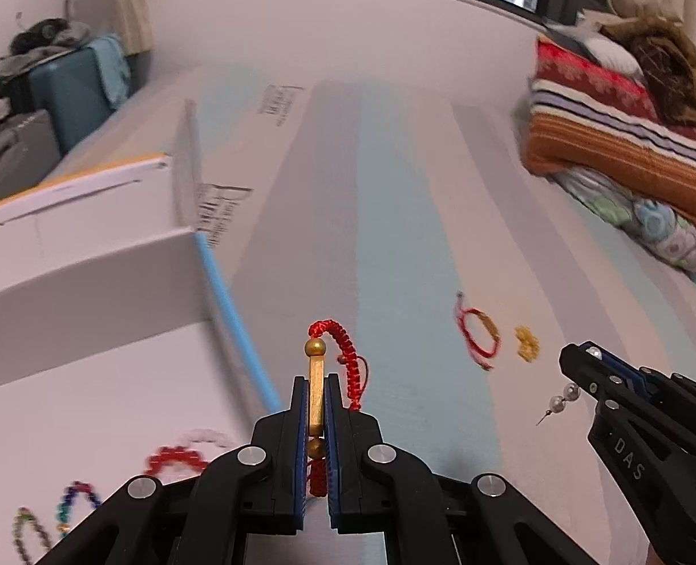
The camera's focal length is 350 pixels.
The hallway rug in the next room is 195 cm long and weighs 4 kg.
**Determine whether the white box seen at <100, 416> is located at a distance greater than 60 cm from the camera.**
No

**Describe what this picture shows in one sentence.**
A black gripper holds a red braided bracelet with a gold-coloured bar above a bed, with an open white box of beaded jewellery on the left and more small jewellery on the right.

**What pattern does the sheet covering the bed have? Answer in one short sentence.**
The sheet has wide pale stripes in blue, grey-purple and beige.

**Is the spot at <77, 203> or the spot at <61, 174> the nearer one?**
The spot at <77, 203>

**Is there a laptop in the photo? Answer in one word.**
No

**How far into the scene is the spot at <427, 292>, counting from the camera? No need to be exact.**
44 cm

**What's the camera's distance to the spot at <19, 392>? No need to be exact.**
24 cm

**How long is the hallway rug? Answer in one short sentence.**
The hallway rug is 195 cm long.

